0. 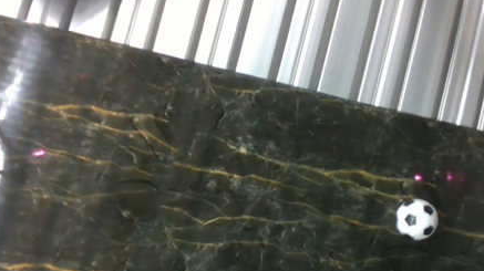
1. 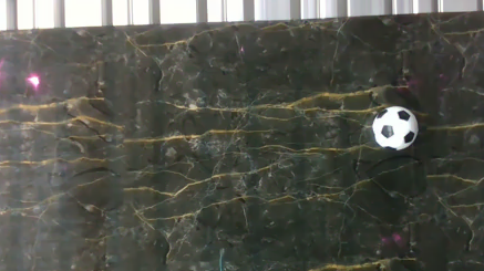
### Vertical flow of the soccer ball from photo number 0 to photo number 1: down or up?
up

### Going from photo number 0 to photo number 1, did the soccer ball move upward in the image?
yes

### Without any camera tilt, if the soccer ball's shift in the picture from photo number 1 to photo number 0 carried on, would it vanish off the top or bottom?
bottom

